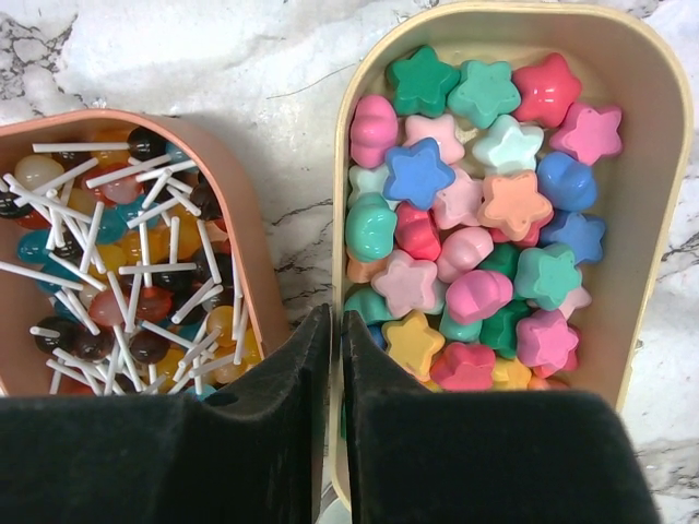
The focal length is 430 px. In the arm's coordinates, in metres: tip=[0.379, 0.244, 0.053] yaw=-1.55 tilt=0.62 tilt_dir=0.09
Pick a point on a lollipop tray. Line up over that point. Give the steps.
Lollipop tray: pixel (247, 255)
Spot straight below the gripper: (336, 321)
Error right in the picture ~ -0.029 m
Error up in the picture ~ 0.024 m
Picture right, in the arm's axes = (cos(yaw), sin(yaw)) = (cos(-1.55), sin(-1.55)) = (0.021, -1.000)
Picture up, in the arm's axes = (-sin(yaw), cos(yaw)) = (1.000, 0.021)
Move = error right * picture right + error up * picture up = -0.029 * (0.021, -1.000) + 0.024 * (1.000, 0.021) = (0.023, 0.030) m
Goal = tip + move = (0.379, 0.244) + (0.023, 0.030) = (0.402, 0.274) m
Distance to move = sqrt(0.023**2 + 0.030**2) = 0.038 m
Lined up already (within 0.02 m)? 0.038 >= 0.02, so no
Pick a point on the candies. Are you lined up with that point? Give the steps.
Candies: pixel (481, 207)
Spot straight below the gripper: (336, 321)
Error right in the picture ~ 0.050 m
Error up in the picture ~ 0.037 m
Picture right, in the arm's axes = (cos(yaw), sin(yaw)) = (cos(-1.55), sin(-1.55)) = (0.021, -1.000)
Picture up, in the arm's axes = (-sin(yaw), cos(yaw)) = (1.000, 0.021)
Move = error right * picture right + error up * picture up = 0.050 * (0.021, -1.000) + 0.037 * (1.000, 0.021) = (0.038, -0.049) m
Goal = tip + move = (0.379, 0.244) + (0.038, -0.049) = (0.417, 0.195) m
Distance to move = sqrt(0.038**2 + (-0.049)**2) = 0.062 m
Lined up (within 0.02 m)? 0.062 >= 0.02, so no
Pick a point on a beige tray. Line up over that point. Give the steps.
Beige tray: pixel (644, 218)
Spot straight below the gripper: (336, 321)
Error right in the picture ~ 0.101 m
Error up in the picture ~ 0.034 m
Picture right, in the arm's axes = (cos(yaw), sin(yaw)) = (cos(-1.55), sin(-1.55)) = (0.021, -1.000)
Picture up, in the arm's axes = (-sin(yaw), cos(yaw)) = (1.000, 0.021)
Move = error right * picture right + error up * picture up = 0.101 * (0.021, -1.000) + 0.034 * (1.000, 0.021) = (0.036, -0.100) m
Goal = tip + move = (0.379, 0.244) + (0.036, -0.100) = (0.415, 0.144) m
Distance to move = sqrt(0.036**2 + (-0.100)**2) = 0.106 m
Lined up already (within 0.02 m)? 0.106 >= 0.02, so no
